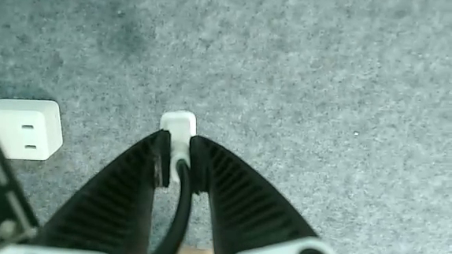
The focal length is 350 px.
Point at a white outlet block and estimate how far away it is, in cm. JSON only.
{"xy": [25, 126], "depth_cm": 19.2}
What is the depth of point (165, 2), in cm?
19.2
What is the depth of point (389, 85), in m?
0.208
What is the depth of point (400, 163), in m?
0.222
